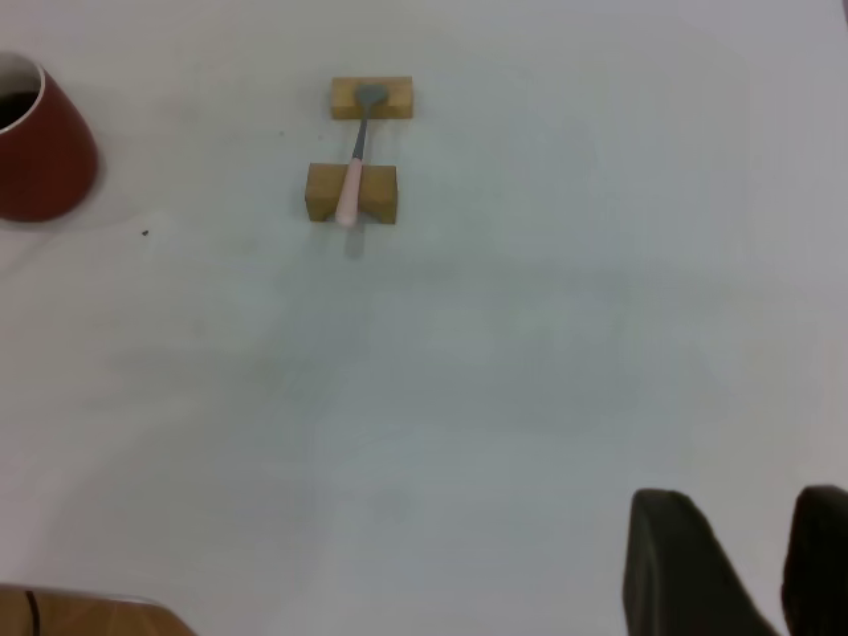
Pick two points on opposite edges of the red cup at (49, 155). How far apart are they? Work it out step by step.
Physical size ≈ 9.8 cm
Edge pixels: (49, 74), (49, 219)
Apparent size = 219 − 74 = 145 px
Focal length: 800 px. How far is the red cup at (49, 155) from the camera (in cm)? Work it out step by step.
Distance = focal length × physical size ÷ apparent size = 800 × 9.8 ÷ 145 = 54.1 cm
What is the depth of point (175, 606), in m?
0.446
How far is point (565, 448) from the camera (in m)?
0.487
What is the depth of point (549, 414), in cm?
49.8
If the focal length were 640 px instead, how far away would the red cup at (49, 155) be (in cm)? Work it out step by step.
Distance = focal length × physical size ÷ apparent size = 640 × 9.8 ÷ 145 = 43.3 cm
